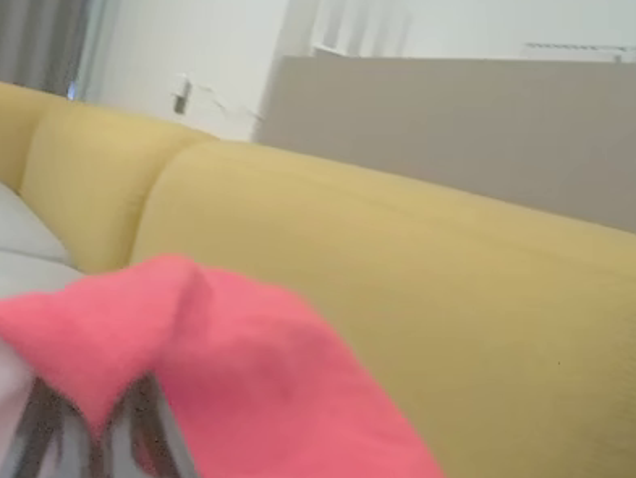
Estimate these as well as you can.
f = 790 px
Q: How far into the scene is pixel (196, 23), counting from the camera (m)? Answer in JSON.
A: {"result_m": 2.42}
Q: How far into the scene is pixel (26, 229), counting from the camera (m)? Answer in JSON.
A: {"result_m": 1.84}
Q: How far into the scene is pixel (453, 148), counting from the camera (m)? Answer in JSON.
A: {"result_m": 1.40}
Q: How far into the scene is pixel (305, 8), counting from the camera (m)? Answer in JSON.
A: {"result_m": 1.97}
